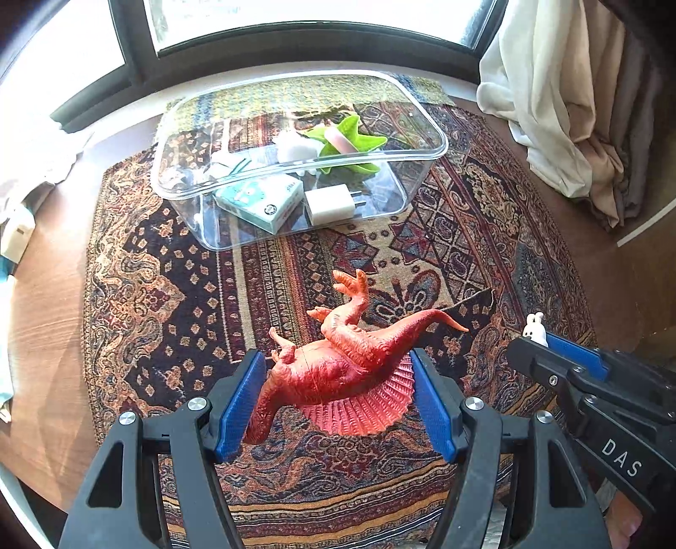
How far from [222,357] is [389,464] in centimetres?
17.1

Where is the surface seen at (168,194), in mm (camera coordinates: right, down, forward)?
(-113, -63, 142)

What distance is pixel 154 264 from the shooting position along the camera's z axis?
0.218m

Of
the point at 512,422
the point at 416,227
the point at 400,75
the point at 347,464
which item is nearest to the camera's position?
the point at 512,422

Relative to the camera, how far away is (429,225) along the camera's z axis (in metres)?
0.266

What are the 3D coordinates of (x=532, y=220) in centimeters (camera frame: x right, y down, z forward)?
(28.8, -9.6, 29.1)

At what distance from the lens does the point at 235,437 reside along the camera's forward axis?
6.8 cm

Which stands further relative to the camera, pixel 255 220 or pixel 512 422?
pixel 255 220

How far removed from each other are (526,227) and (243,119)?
41.6cm

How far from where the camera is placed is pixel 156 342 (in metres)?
0.196

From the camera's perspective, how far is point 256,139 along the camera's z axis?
10.80 inches

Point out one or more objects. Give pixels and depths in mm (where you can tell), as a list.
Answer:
- small box (264, 203): 219 mm
- white charger (332, 205): 235 mm
- clear plastic bin (296, 156)
- red toy dinosaur (338, 363)
- green toy (347, 139): 239 mm

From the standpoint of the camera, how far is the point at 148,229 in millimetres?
230

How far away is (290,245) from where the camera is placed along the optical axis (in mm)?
242

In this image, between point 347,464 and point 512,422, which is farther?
point 347,464

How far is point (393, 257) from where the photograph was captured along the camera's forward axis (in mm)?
248

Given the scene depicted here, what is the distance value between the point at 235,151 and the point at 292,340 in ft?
0.748

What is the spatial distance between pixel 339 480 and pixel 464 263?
0.809 feet
